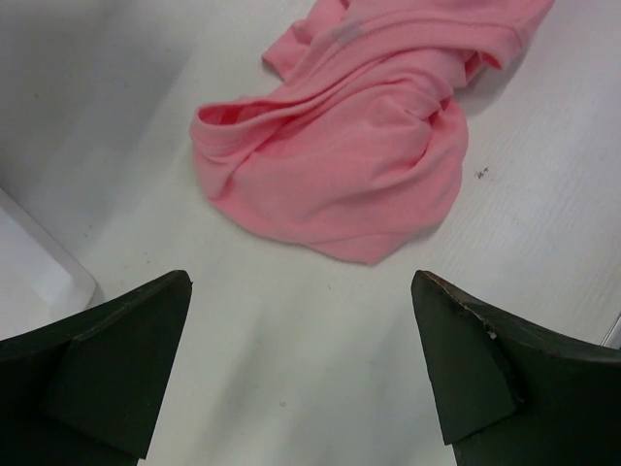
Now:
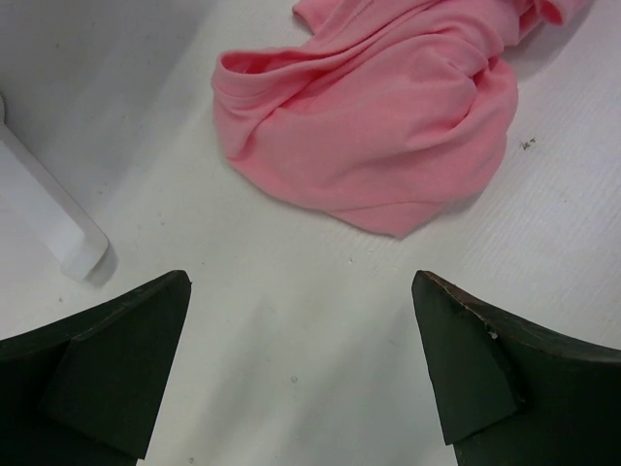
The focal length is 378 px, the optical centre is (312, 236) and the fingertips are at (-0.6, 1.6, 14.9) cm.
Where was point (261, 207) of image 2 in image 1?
[242, 242]
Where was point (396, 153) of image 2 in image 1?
[363, 192]
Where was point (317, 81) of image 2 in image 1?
[288, 125]
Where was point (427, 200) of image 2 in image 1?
[394, 231]
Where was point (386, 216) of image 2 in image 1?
[358, 246]
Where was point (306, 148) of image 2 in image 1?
[281, 188]
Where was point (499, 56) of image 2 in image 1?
[450, 98]
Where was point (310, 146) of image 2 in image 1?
[284, 187]
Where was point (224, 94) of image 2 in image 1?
[202, 143]
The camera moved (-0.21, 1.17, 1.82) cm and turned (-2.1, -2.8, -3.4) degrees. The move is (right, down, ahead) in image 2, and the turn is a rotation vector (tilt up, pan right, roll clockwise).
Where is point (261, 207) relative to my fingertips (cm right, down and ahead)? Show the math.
Same point in image 1: (242, 242)
Lens distortion: small
With the camera's turn undone = (242, 242) rotated by (2.1, 2.8, 3.4) degrees = (261, 225)
Parallax in y = 225 − 207 = 18 px
Pixels from centre = 225 − 236 = -11 px
Depth = (focal length × move down − pixels from centre × move ahead) / parallax = (378 × 1.17 − (-11) × 1.82) / 18 = (442.26 − (-20.02)) / 18 = 462.28 / 18 = 25.7 cm
Right of the camera = (x − centre x) × depth / focal length = (261 − 312) × 25.7 / 378 = -3.5 cm
Down from the camera = (y − centre y) × depth / focal length = (207 − 236) × 25.7 / 378 = -2.0 cm
Offset = (right, down, depth) − fingertips = (-3.5, -2.0, 25.7) − (-0.6, 1.6, 14.9) = (-2.9, -3.6, 10.8) cm
Between the fingers? no
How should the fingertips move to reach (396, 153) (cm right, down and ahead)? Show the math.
Same point in image 1: (363, 192)
Lens distortion: small
With the camera's turn undone = (363, 192) rotated by (2.1, 2.8, 3.4) degrees = (385, 181)
Parallax in y = 181 − 153 = 28 px
Pixels from centre = 181 − 236 = -55 px
Depth = (focal length × move down − pixels from centre × move ahead) / parallax = (378 × 1.17 − (-55) × 1.82) / 28 = (442.26 − (-100.1)) / 28 = 542.36 / 28 = 19.4 cm
Right of the camera = (x − centre x) × depth / focal length = (396 − 312) × 19.4 / 378 = 4.3 cm
Down from the camera = (y − centre y) × depth / focal length = (153 − 236) × 19.4 / 378 = -4.3 cm
Offset = (right, down, depth) − fingertips = (4.3, -4.3, 19.4) − (-0.6, 1.6, 14.9) = (4.9, -5.9, 4.5) cm
Between the fingers? no
